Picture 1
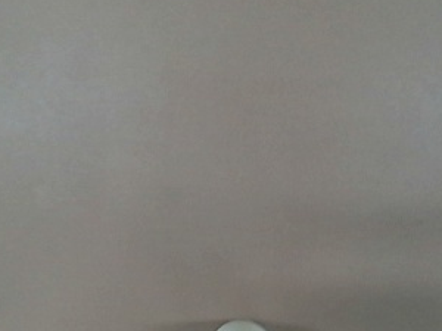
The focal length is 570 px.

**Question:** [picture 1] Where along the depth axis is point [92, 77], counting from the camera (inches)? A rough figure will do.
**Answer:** 20 inches

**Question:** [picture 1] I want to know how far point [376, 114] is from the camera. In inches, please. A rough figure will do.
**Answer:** 20 inches

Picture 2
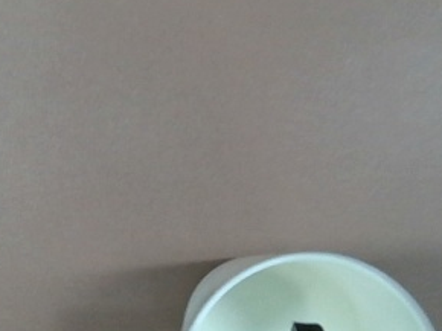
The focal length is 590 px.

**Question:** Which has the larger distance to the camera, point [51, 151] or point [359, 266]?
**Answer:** point [51, 151]

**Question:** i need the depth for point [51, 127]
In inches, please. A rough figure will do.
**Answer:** 10 inches

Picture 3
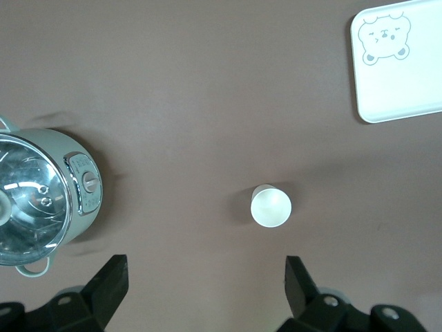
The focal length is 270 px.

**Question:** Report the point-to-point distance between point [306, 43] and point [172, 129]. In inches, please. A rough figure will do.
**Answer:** 13 inches

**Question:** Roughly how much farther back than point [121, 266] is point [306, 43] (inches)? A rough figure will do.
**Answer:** 16 inches

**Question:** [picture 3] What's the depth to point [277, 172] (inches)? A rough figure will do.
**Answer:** 23 inches

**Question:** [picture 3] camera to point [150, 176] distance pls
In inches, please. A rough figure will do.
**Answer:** 23 inches

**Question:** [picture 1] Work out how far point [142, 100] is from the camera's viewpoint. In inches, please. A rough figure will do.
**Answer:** 20 inches

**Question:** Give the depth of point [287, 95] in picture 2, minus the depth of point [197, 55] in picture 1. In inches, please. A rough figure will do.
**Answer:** -10 inches

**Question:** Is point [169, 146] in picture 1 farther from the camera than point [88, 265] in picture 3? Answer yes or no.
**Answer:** no

